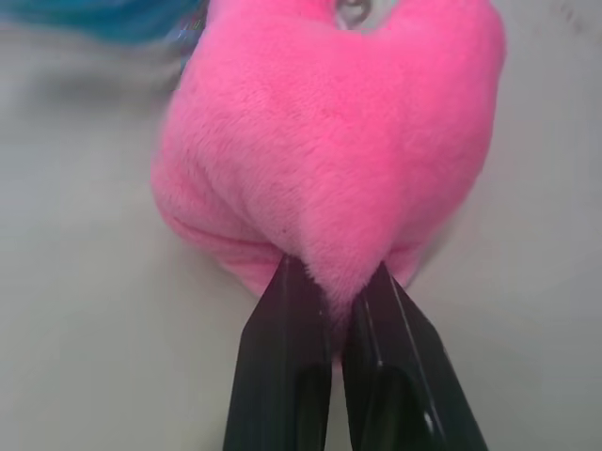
depth at the pink plush toy at x=329, y=132 (cm) = 6.9
deeper of the spot at pixel x=404, y=307 and the spot at pixel x=430, y=230 = spot at pixel x=430, y=230
camera depth of the spot at pixel x=248, y=274 (cm) = 11.0
the spot at pixel x=305, y=70 camera range (cm) = 7.4
distance the spot at pixel x=305, y=70 to the pink plush toy at x=329, y=132 (cm) = 1.5
the spot at pixel x=244, y=346 depth from viewpoint (cm) = 6.1
the spot at pixel x=256, y=352 distance to camera (cm) = 6.0
